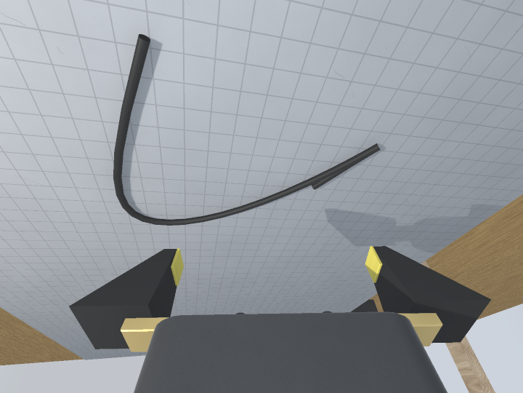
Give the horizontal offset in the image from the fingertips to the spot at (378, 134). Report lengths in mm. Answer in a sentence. The arm's lateral step to align the jaws with the spot at (378, 134) is 88 mm to the right.
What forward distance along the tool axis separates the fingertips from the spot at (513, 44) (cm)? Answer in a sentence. Moving straight along its axis, the tool tip reaches the level of the spot at (513, 44) after 7.9 cm.
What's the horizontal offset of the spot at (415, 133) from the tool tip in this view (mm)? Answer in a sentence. Measured sideways from the fingers, the position of the spot at (415, 133) is 119 mm to the right.
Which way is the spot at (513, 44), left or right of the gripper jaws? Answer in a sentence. For alignment with the spot at (513, 44), the direction of travel is right.
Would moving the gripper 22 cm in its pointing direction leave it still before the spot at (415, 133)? nope
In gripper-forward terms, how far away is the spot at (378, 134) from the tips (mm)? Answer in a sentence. The approach-axis offset between the TCP and the spot at (378, 134) is 95 mm.
